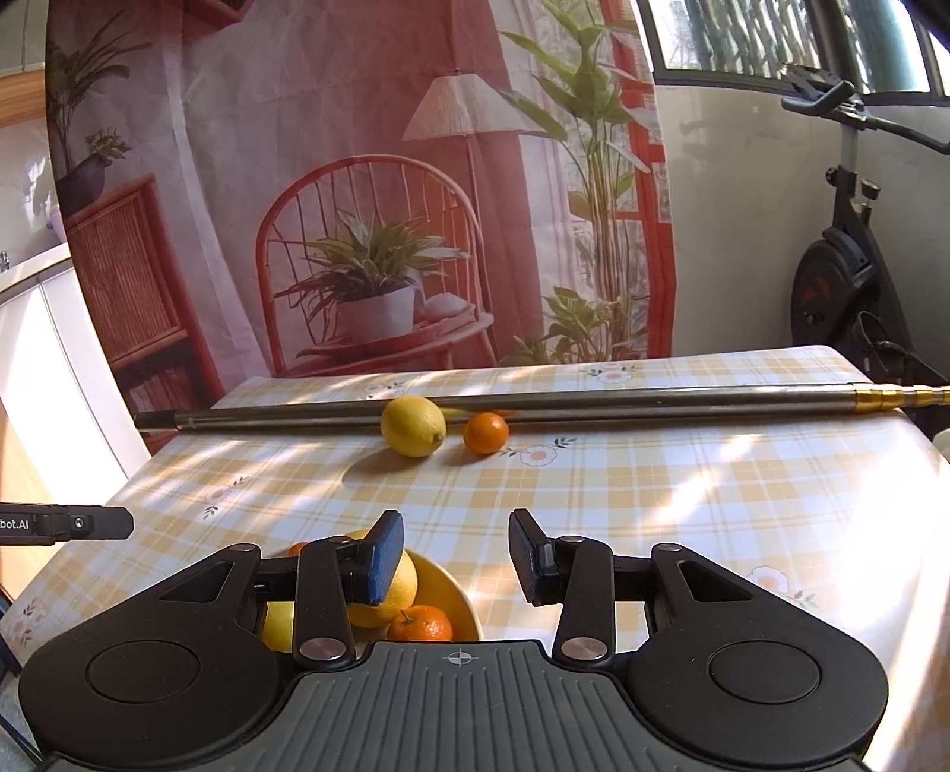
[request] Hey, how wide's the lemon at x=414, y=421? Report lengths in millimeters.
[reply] 60 millimeters.
